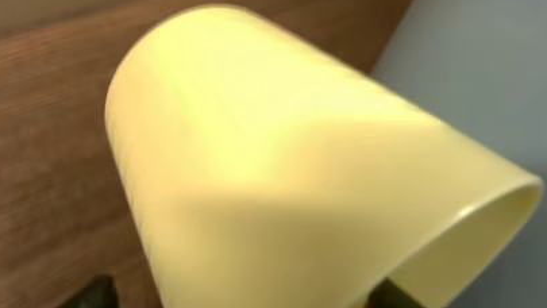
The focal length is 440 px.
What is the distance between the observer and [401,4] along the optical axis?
23.3 cm

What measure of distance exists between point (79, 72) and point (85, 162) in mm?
43

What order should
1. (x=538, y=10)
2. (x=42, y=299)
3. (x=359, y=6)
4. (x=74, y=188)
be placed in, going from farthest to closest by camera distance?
(x=359, y=6), (x=74, y=188), (x=42, y=299), (x=538, y=10)

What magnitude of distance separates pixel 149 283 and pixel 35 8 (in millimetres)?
130

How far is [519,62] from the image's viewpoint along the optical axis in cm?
9.7

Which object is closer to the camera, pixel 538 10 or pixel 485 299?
pixel 538 10

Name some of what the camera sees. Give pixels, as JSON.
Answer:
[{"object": "cup", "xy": [285, 196]}]

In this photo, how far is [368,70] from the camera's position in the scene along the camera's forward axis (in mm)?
194

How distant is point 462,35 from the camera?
10.3 cm

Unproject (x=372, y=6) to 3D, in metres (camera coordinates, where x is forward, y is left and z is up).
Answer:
(0.227, -0.050, 0.076)

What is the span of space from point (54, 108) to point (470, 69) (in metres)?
0.131

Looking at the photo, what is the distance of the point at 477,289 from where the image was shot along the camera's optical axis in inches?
5.21

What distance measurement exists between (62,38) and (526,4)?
0.160m

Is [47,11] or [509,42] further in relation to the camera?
[47,11]

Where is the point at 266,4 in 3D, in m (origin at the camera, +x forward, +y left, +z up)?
(0.211, 0.004, 0.072)

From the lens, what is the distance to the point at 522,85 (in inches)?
3.91

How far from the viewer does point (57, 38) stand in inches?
6.73

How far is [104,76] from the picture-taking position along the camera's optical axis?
163mm
